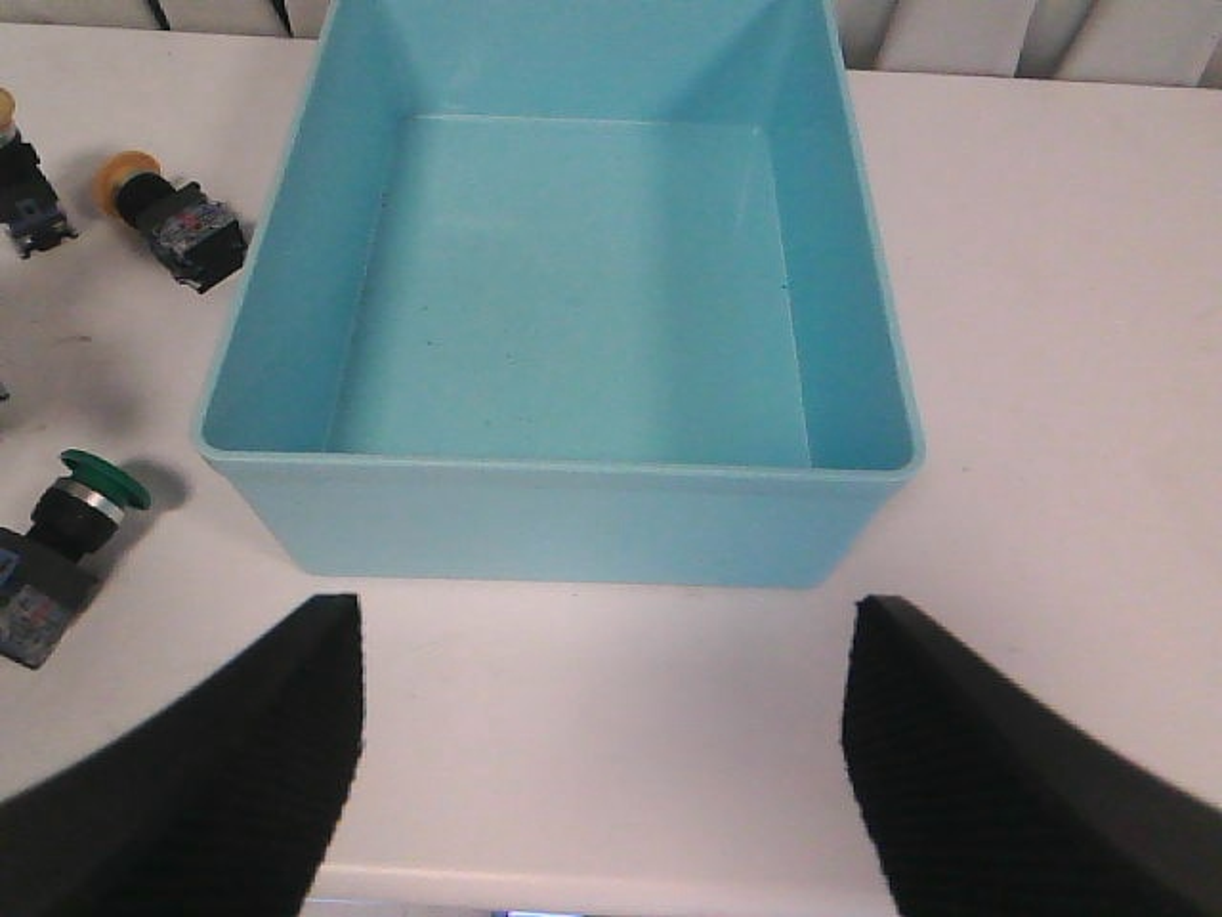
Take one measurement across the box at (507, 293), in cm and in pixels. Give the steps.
Real size ~ 23.4 cm
Edges: (241, 293), (888, 293)
Size in the image = 888 - 241 = 647 px
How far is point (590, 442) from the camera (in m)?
0.422
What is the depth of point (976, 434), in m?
0.434
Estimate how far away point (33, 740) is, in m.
0.342
